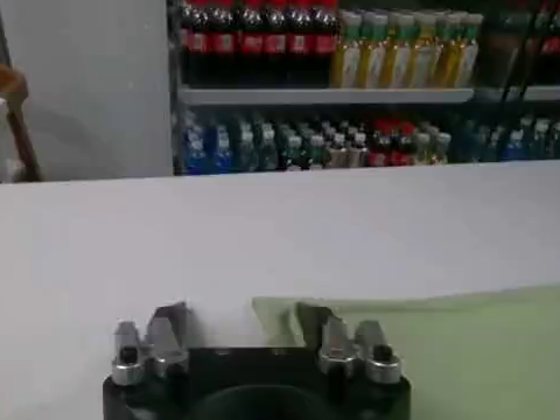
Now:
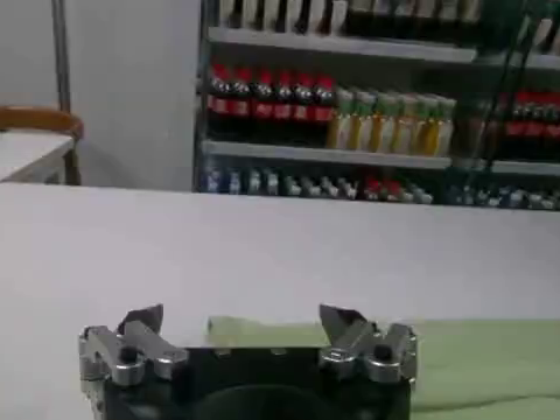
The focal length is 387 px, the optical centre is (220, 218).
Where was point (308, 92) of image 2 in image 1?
[306, 16]
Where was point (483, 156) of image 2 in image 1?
[513, 83]
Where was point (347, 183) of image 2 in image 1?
[352, 127]
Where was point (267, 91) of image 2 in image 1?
[256, 19]
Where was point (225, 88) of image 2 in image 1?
[203, 17]
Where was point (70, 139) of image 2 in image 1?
[3, 102]
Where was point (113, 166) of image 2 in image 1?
[74, 128]
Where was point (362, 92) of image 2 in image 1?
[370, 12]
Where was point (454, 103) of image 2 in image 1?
[479, 18]
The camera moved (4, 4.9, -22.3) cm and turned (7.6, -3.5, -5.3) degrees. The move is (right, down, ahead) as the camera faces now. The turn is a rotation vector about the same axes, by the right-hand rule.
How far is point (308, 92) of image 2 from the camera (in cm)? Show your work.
In image 1: (306, 16)
Lens distortion: small
Without the rotation = (306, 16) rotated by (-7.6, 3.5, 5.3) degrees = (341, 84)
Parallax in x = 341 − 308 = 33 px
Pixels from centre = 341 − 220 = 121 px
Depth = (focal length × move right − pixels from centre × move ahead) / parallax = (387 × 4 − 121 × (-22.3)) / 33 = (1548 − (-2698.3)) / 33 = 4246.3 / 33 = 128.7 cm
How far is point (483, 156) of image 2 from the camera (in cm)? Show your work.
In image 1: (513, 83)
Lens distortion: small
Without the rotation = (513, 83) rotated by (-7.6, 3.5, 5.3) degrees = (551, 162)
Parallax in x = 551 − 483 = 68 px
Pixels from centre = 551 − 220 = 331 px
Depth = (focal length × move right − pixels from centre × move ahead) / parallax = (387 × 4 − 331 × (-22.3)) / 68 = (1548 − (-7381.3)) / 68 = 8929.3 / 68 = 131.3 cm
